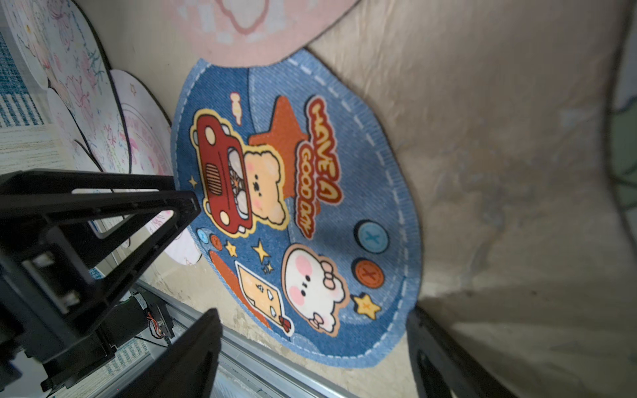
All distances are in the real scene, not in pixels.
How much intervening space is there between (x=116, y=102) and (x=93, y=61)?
0.151ft

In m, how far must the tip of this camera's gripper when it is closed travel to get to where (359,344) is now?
0.045

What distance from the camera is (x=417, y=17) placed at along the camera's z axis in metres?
0.064

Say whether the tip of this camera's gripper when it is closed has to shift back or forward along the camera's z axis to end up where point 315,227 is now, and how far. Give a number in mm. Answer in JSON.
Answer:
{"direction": "forward", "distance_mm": 18}

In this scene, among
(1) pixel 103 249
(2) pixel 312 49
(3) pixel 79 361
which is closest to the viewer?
(2) pixel 312 49

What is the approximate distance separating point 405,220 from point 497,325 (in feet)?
0.150

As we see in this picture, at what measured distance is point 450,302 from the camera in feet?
0.282

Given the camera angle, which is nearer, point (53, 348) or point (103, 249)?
point (53, 348)

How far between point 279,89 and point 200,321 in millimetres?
94

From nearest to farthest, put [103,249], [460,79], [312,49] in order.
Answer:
1. [460,79]
2. [312,49]
3. [103,249]

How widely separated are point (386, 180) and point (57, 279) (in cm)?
15.4

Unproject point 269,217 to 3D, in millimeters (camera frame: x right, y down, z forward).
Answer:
(-27, 11, 132)

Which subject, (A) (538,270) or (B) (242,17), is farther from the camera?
(B) (242,17)

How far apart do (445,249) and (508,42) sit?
0.059m

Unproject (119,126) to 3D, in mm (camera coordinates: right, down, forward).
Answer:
(-191, -65, 219)

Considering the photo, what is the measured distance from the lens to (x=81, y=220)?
109 millimetres

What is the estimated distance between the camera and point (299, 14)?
82 millimetres

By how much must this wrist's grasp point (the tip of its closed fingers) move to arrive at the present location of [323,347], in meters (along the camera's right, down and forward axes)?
(0.005, 0.040, 0.049)

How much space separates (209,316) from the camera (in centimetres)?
8.8

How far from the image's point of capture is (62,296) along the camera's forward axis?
0.104 metres

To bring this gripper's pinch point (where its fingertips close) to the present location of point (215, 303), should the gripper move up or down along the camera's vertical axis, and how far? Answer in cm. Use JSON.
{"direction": "down", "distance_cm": 5.1}

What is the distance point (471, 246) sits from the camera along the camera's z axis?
75mm

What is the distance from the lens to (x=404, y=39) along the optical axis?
6.7 centimetres

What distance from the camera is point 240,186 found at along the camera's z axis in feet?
0.456

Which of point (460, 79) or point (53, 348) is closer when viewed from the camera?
point (460, 79)

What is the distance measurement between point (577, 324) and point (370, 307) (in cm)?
6.8

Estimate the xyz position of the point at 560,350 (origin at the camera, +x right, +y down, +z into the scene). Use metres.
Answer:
(0.078, 0.045, 0.070)
